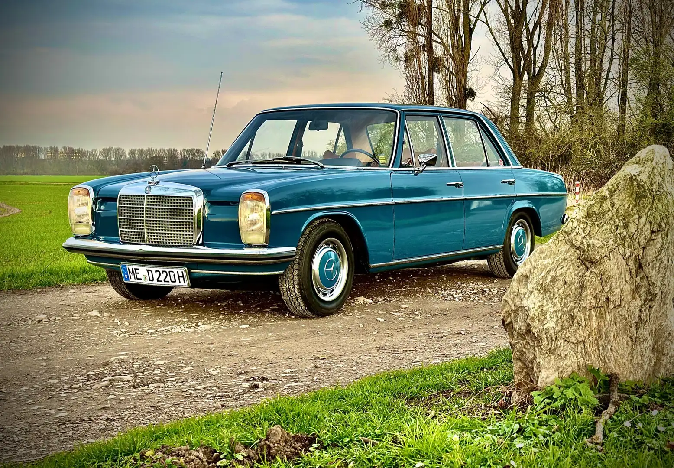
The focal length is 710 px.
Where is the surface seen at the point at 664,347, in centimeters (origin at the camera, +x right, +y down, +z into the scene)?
(172, 59, 372)

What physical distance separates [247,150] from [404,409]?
487 cm

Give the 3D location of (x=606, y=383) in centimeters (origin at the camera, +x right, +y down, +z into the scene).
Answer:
(137, 76, 361)

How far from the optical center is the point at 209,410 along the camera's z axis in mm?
4070

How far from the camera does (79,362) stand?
17.1 feet

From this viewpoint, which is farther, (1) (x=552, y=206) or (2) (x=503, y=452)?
(1) (x=552, y=206)

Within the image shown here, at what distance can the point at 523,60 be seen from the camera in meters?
26.7

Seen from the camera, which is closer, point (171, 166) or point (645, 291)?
point (645, 291)

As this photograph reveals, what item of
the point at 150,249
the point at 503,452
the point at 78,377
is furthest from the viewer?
the point at 150,249

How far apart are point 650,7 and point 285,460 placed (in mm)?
27380

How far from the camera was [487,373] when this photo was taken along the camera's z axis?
13.9ft

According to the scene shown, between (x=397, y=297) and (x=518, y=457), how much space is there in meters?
4.94

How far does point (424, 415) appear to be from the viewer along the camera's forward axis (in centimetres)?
353

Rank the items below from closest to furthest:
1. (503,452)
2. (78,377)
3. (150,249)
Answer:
(503,452) < (78,377) < (150,249)

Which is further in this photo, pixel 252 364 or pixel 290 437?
pixel 252 364

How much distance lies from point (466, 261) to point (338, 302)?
4894mm

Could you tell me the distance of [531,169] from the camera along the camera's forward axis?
9430 mm

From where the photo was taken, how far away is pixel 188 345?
570 centimetres

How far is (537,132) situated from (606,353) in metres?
21.8

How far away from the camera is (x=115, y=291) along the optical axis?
8.17m

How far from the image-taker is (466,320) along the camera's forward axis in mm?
6750

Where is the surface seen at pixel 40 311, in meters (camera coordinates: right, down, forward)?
(-3.04, 0.80, 7.28)

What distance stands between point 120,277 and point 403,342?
3345mm
